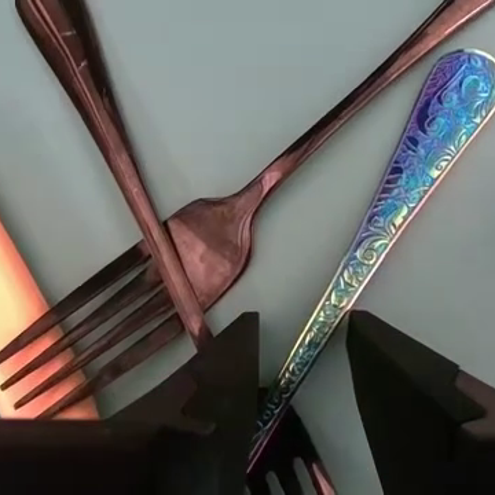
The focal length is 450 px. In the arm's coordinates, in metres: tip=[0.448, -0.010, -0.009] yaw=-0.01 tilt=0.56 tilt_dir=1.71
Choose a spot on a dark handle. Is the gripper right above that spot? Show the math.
Dark handle: at (57, 19)
Spot straight below the gripper: (302, 329)
Error right in the picture ≈ -0.069 m
Error up in the picture ≈ 0.089 m
Picture right, in the arm's axes = (cos(yaw), sin(yaw)) = (cos(-0.01), sin(-0.01)) = (1.000, -0.010)
Picture up, in the arm's axes = (-sin(yaw), cos(yaw)) = (0.010, 1.000)
Move = error right × picture right + error up × picture up = -0.069 × (1.000, -0.010) + 0.089 × (0.010, 1.000) = (-0.068, 0.090) m
Goal = tip + move = (0.448, -0.010) + (-0.068, 0.090) = (0.380, 0.080) m
Distance to move = √((-0.068)² + 0.090²) = 0.113 m
Lined up (within 0.02 m)? 0.113 ≥ 0.02, so no
